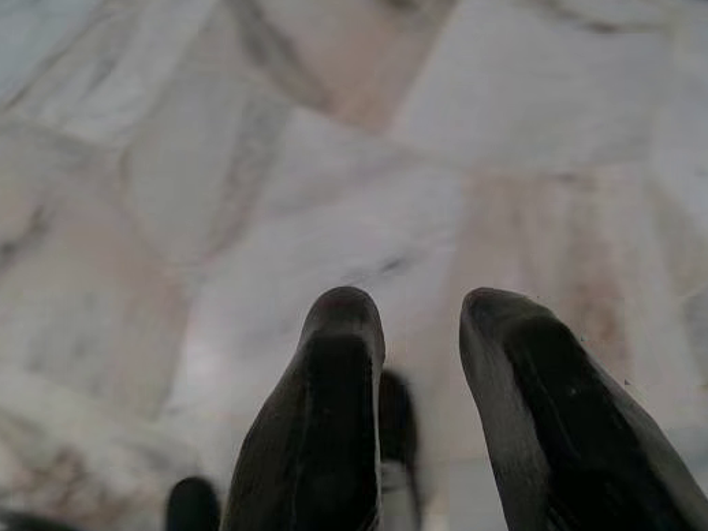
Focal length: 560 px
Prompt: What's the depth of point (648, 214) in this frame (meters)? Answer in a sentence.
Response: Point (648, 214) lies at roughly 0.716 meters from the camera.

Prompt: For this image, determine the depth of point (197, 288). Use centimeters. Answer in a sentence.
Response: The estimated depth of point (197, 288) from the camera is 74.5 centimeters.

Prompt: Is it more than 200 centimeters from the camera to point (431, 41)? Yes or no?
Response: no

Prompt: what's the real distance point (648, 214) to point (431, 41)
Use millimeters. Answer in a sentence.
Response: Point (431, 41) lies at a distance from point (648, 214) of about 404 millimeters.

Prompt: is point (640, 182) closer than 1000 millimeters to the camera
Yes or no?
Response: yes

